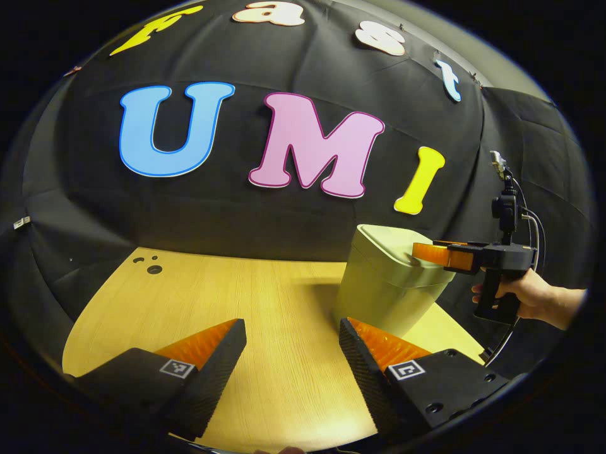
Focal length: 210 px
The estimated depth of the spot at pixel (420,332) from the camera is 44.6 centimeters.
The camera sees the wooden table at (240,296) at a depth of 50.2 centimeters.
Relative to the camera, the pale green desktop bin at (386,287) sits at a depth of 32.7 centimeters.
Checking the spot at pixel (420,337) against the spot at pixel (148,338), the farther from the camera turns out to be the spot at pixel (420,337).
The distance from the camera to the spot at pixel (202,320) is 38.6 centimeters.
